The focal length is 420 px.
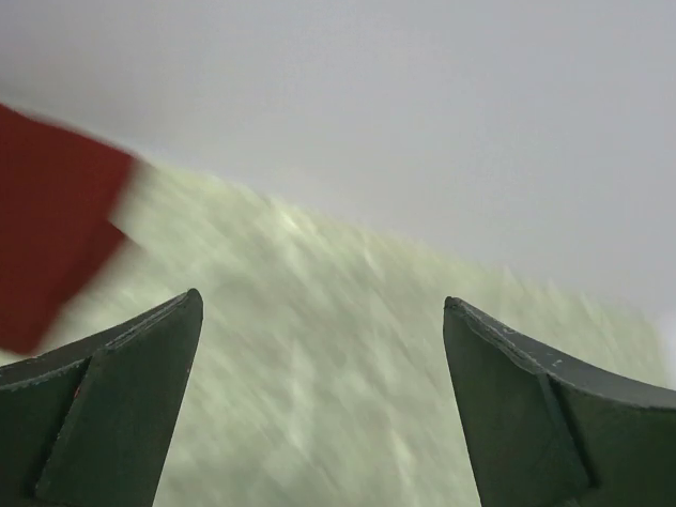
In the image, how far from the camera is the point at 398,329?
0.499 m

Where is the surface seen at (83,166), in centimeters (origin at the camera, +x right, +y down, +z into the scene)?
(-25.4, -8.7, 41.5)

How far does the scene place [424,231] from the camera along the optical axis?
1.877ft

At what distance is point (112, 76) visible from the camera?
1.230ft

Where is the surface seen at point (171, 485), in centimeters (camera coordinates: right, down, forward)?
(-13.8, 19.3, 34.4)

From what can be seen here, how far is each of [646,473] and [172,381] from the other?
11.4 centimetres

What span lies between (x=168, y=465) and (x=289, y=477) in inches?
4.26

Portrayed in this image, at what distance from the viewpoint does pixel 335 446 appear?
41.4 centimetres

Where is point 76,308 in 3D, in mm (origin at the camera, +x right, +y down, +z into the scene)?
(-230, 49, 365)

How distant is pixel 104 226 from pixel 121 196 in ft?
0.123

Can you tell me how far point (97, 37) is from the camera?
341 mm

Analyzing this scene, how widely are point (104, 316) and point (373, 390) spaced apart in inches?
10.96

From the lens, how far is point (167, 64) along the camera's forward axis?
0.360 metres

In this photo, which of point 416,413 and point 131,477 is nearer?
point 131,477

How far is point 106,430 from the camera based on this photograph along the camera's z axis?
0.089 meters

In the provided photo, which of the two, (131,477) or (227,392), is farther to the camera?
(227,392)

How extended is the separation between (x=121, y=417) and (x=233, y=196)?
0.399m

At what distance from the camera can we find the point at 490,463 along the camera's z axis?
0.102m

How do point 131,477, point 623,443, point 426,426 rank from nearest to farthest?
point 623,443, point 131,477, point 426,426

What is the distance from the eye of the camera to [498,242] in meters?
0.588

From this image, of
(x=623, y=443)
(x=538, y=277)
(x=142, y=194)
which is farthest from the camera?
(x=538, y=277)

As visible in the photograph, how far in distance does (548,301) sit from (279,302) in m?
0.425
